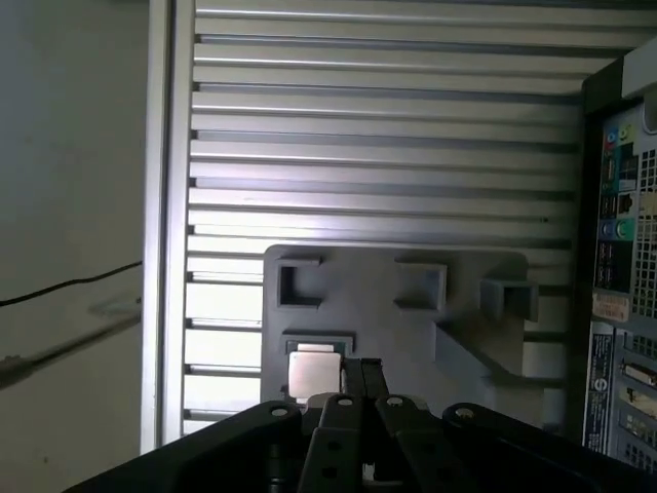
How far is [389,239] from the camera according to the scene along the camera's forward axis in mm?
339

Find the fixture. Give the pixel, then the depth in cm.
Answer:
(385,320), 33.4 cm

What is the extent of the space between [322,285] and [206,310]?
10.1 centimetres

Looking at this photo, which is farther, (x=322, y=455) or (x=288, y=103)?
(x=288, y=103)

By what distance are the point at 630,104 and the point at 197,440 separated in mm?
342

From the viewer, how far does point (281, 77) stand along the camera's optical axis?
1.097ft

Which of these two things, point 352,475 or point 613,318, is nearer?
point 352,475

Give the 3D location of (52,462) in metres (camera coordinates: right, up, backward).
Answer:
(-0.826, -0.630, -1.199)

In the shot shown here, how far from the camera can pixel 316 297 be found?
0.33 m

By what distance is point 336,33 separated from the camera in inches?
13.08

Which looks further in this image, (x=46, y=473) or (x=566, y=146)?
(x=46, y=473)

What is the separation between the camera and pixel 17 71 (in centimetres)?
114.8

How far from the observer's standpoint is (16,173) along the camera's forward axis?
115.7 cm

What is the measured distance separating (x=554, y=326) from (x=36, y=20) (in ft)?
4.87

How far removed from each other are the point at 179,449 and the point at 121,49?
134.3cm

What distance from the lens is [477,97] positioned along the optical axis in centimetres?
33.3

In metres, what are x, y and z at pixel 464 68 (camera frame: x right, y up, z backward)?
(0.111, 0.151, -0.332)

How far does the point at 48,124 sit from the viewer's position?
3.783ft
